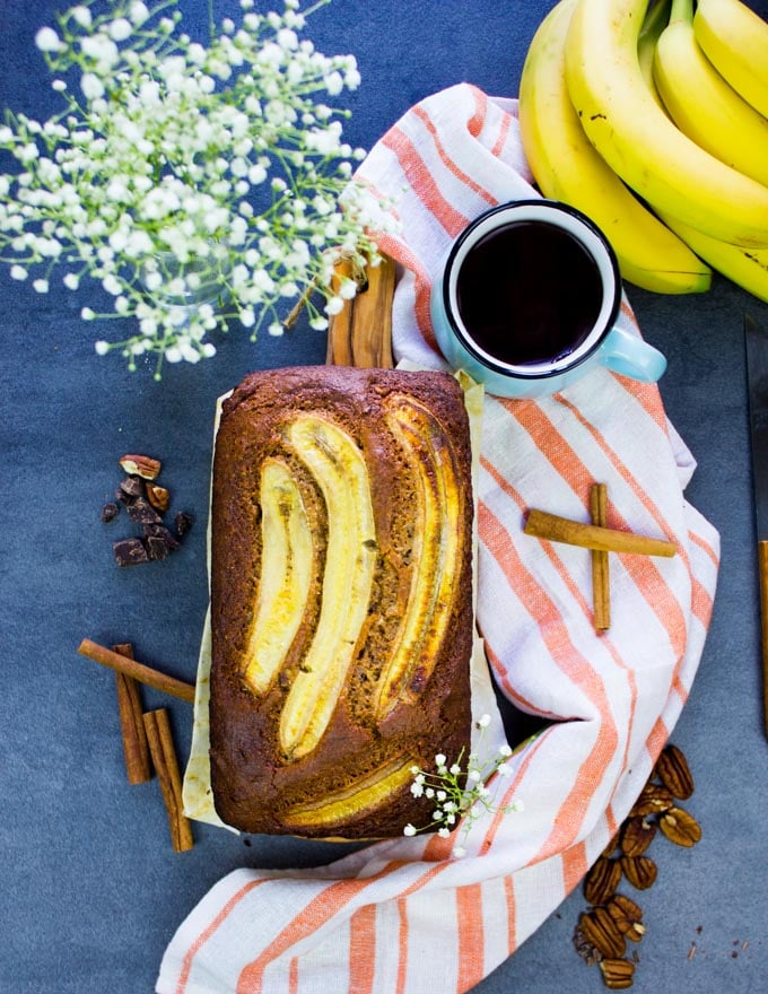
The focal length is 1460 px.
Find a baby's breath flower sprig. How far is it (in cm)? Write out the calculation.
Location: (462, 790)
Opposite edges: (413, 835), (505, 743)
Size in the image = sqrt((505 - 413)^2 + (835 - 743)^2) = 130 px
True size: about 6.2 cm
Depth = focal length * true size / size in the image = 1460 * 6.2 / 130 = 69.6 cm
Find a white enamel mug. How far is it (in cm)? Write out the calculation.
Location: (555, 294)
Opposite edges: (448, 255), (661, 375)
Size in the image = sqrt((661 - 448)^2 + (375 - 255)^2) = 244 px
True size: about 11.4 cm
Depth = focal length * true size / size in the image = 1460 * 11.4 / 244 = 68.2 cm
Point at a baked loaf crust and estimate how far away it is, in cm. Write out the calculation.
Location: (339, 596)
Opposite edges: (322, 837), (352, 369)
Size in the image = sqrt((352 - 322)^2 + (837 - 369)^2) = 469 px
True size: about 21.7 cm
Depth = focal length * true size / size in the image = 1460 * 21.7 / 469 = 67.6 cm
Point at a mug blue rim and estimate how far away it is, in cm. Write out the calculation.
Location: (469, 340)
Opposite edges: (494, 372), (568, 205)
Size in the image = sqrt((568 - 494)^2 + (372 - 205)^2) = 183 px
True size: about 8.5 cm
Depth = focal length * true size / size in the image = 1460 * 8.5 / 183 = 67.8 cm
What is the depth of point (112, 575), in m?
0.782
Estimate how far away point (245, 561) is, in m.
0.677
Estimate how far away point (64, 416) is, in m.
0.780
